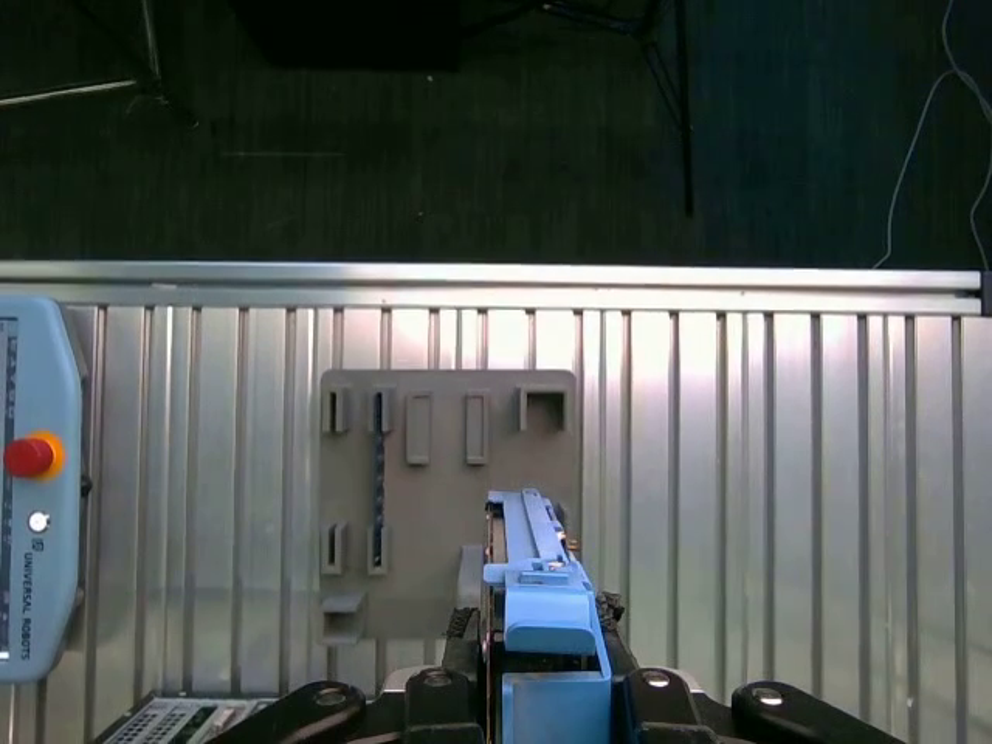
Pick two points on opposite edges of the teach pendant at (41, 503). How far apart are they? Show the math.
True size ≈ 28.6 cm
Opposite edges: (41, 298), (41, 678)
Apparent size = 678 - 298 = 380 px
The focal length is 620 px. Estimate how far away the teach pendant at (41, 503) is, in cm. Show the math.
Depth = focal length × true size / apparent size = 620 × 28.6 / 380 = 46.7 cm
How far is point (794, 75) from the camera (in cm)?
133.4
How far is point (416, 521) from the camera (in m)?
0.49
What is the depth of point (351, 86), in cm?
131.5
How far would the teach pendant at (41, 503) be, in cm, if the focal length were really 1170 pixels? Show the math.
Depth = focal length × true size / apparent size = 1170 × 28.6 / 380 = 88.1 cm
